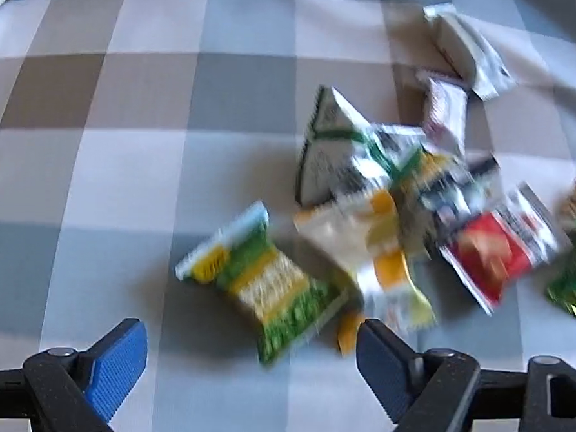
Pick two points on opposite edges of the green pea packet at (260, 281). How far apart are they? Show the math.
Real size ≈ 6.7 cm
Edges: (214, 234), (313, 336)
Size in pixels = √((313 − 214)² + (336 − 234)²) = 142 px
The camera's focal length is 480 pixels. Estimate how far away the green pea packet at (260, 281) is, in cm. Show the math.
Distance = focal length × real size ÷ size in pixels = 480 × 6.7 ÷ 142 = 22.6 cm
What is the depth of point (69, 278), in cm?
23.7
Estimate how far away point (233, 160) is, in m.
0.267
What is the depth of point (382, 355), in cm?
11.5
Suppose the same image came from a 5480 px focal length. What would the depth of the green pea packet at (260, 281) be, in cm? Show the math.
Distance = focal length × real size ÷ size in pixels = 5480 × 6.7 ÷ 142 = 258.6 cm
